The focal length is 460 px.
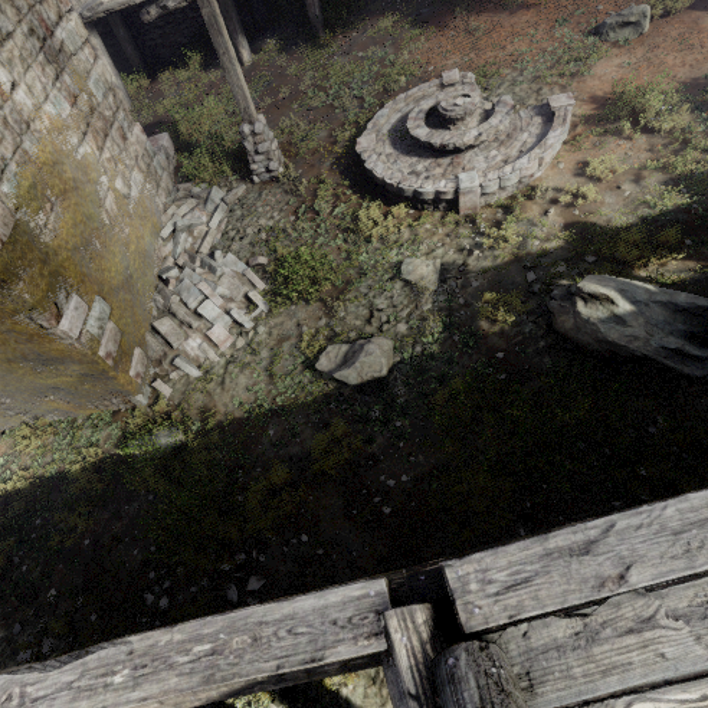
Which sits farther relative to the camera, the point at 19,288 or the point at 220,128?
the point at 220,128

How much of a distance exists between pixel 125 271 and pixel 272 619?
7.96 metres

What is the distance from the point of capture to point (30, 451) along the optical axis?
8423mm

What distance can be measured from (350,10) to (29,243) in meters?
13.5

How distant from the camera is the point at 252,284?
32.0 feet

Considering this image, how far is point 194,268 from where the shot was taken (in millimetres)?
9771

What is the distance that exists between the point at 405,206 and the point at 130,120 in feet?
20.6

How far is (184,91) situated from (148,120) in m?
1.50

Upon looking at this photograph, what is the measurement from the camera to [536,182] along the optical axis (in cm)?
948

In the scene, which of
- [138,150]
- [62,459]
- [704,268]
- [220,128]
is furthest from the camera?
[220,128]

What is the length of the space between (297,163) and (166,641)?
11098 mm

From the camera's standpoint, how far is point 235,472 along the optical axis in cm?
731

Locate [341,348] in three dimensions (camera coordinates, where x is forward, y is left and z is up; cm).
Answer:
(804, 25, 6)

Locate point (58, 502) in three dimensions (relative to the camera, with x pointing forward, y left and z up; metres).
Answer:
(7.83, 5.47, -2.75)

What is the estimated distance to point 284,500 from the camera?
22.7ft

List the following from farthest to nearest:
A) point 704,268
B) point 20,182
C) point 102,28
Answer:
point 102,28 → point 704,268 → point 20,182

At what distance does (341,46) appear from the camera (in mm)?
14324

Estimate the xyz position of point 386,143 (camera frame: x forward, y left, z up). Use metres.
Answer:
(10.60, -0.64, 4.57)

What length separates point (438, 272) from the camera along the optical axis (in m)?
8.64

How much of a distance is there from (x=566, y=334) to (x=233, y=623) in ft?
20.0

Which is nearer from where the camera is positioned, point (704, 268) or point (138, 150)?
point (704, 268)

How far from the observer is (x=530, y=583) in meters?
2.60

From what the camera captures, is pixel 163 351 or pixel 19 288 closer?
pixel 19 288
